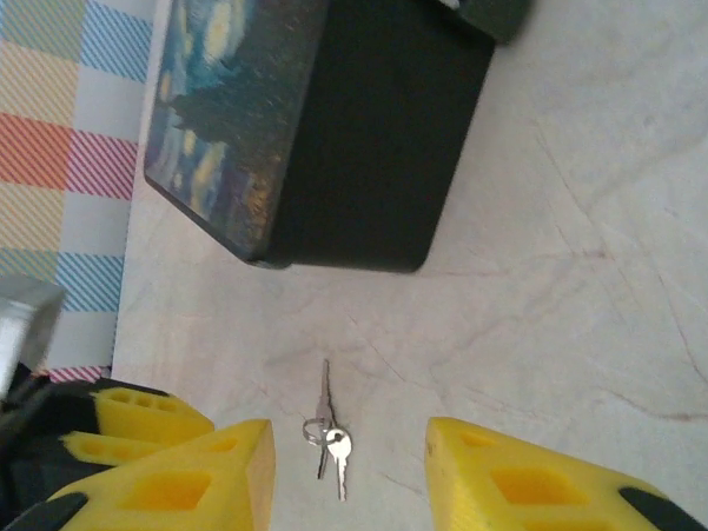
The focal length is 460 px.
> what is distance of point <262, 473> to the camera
The photo places point <262, 473> at a depth of 3.2 inches.
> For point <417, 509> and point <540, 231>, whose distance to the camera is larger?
Of point <417, 509> and point <540, 231>, the more distant from the viewpoint is point <417, 509>.
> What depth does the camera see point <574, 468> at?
Along the camera's viewing axis, point <574, 468> is 2.7 inches out.
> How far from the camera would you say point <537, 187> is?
By my estimate, point <537, 187> is 7.0 inches from the camera.
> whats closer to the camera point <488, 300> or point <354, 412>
In the depth comparison of point <488, 300> and point <354, 412>, the closer one is point <488, 300>.
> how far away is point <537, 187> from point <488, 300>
From point <488, 300> to point <537, 187> it is 1.9 inches.
